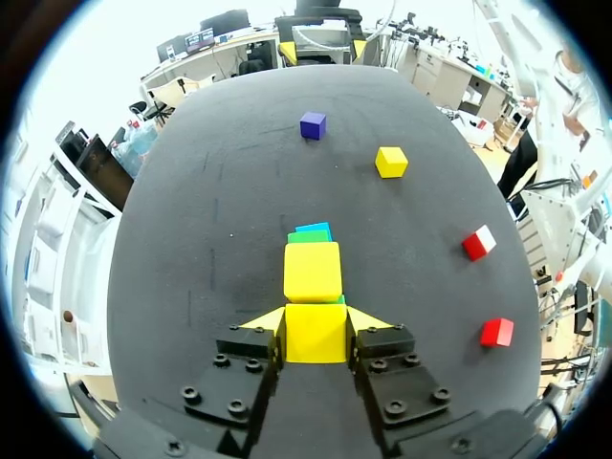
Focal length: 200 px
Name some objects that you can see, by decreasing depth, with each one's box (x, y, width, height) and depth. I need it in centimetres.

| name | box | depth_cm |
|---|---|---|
| purple cube | [300, 112, 26, 28] | 26.1 |
| blue cube | [295, 222, 38, 19] | 18.6 |
| red cube | [463, 225, 33, 36] | 18.1 |
| green cube | [288, 230, 43, 14] | 15.0 |

